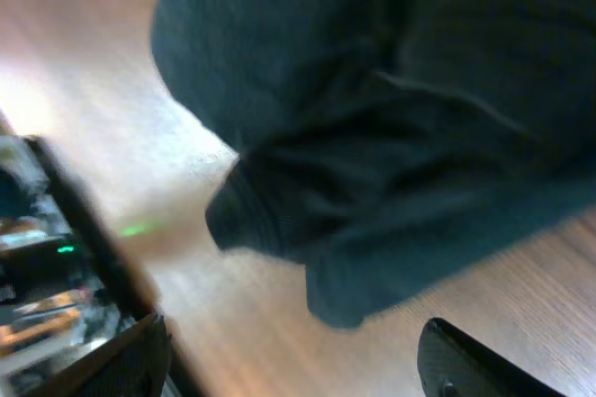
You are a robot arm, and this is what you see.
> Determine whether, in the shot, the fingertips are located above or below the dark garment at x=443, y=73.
below
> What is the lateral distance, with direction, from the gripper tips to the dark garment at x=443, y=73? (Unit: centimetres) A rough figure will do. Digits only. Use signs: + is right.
+6
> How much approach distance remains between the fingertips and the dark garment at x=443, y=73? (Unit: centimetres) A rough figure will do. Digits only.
8
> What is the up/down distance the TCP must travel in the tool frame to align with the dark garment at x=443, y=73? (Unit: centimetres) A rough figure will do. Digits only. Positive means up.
+6
